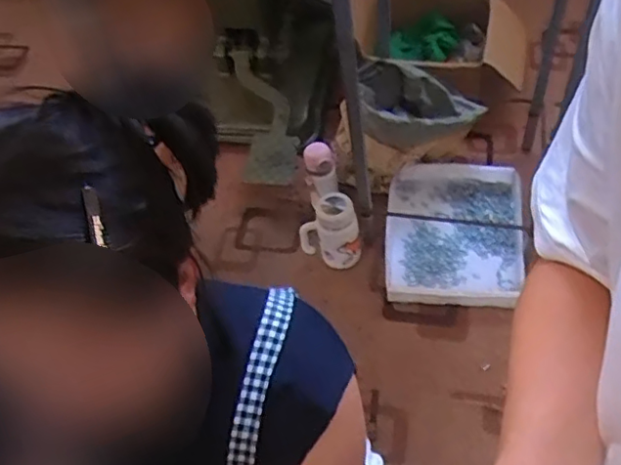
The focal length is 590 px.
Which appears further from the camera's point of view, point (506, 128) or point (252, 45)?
point (252, 45)

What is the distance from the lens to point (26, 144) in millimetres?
375

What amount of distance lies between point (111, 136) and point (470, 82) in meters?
1.317

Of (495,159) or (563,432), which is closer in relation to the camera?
(563,432)

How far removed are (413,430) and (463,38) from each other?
105.2cm

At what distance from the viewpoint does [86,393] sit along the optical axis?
455 mm

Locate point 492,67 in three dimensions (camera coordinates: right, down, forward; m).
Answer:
(0.480, -0.435, 1.547)

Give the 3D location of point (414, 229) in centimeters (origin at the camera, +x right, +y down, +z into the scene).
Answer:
(26.5, -0.9, 150.3)

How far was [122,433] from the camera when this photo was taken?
1.621ft

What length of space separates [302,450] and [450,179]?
1133mm

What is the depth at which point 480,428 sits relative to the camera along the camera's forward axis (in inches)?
50.25

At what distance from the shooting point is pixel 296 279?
1.462 meters

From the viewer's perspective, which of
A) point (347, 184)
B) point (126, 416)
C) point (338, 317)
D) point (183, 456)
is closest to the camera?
point (126, 416)

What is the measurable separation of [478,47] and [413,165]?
1.394 ft

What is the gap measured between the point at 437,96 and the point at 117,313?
1289 millimetres

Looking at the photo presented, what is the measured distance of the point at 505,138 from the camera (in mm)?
1599

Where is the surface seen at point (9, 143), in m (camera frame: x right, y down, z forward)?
(-0.187, -0.056, 0.376)

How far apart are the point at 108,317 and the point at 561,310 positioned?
0.304 meters

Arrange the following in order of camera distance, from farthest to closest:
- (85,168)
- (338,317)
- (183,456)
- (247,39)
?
(247,39)
(338,317)
(183,456)
(85,168)

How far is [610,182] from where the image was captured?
280 millimetres

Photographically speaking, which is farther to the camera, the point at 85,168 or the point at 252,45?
the point at 252,45

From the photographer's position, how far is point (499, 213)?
1.495 meters

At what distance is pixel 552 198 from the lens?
377mm
